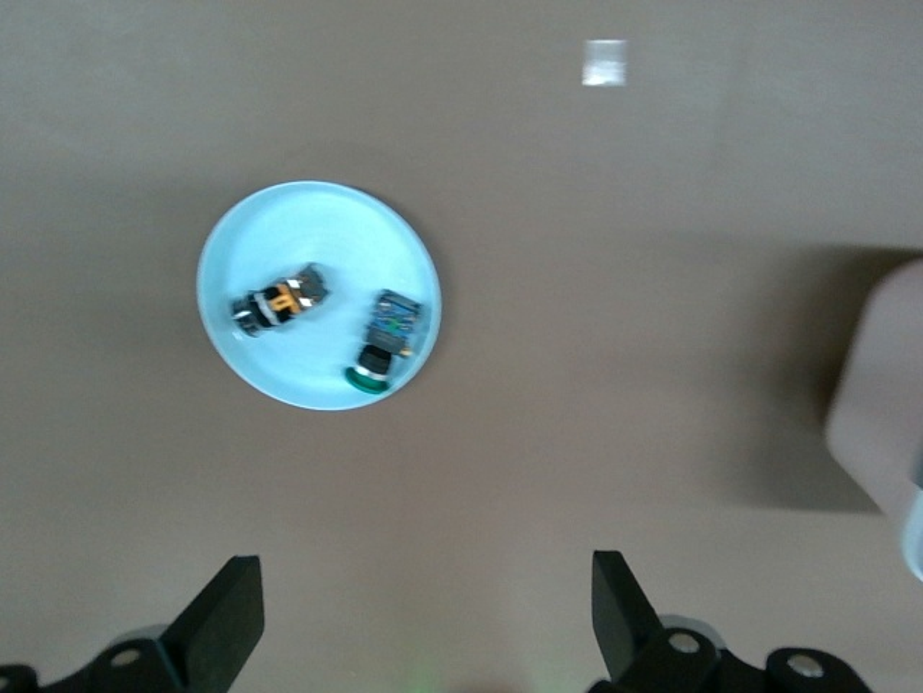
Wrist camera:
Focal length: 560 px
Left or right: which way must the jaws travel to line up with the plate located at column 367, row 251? left
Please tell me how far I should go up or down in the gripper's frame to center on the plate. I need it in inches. up by 4.6 inches
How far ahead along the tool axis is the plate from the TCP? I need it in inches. 11.2 inches
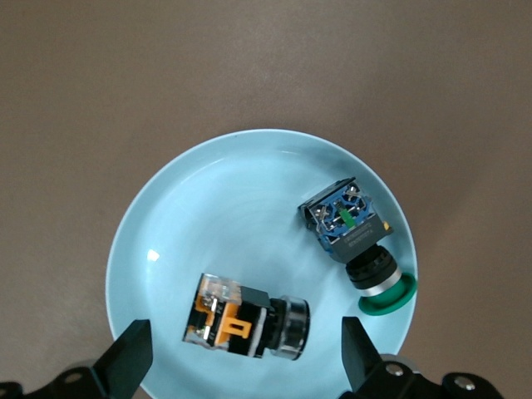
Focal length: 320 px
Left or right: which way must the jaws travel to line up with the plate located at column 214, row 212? left
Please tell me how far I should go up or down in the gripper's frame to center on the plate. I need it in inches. up by 2.1 inches
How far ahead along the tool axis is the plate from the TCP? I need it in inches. 1.6 inches
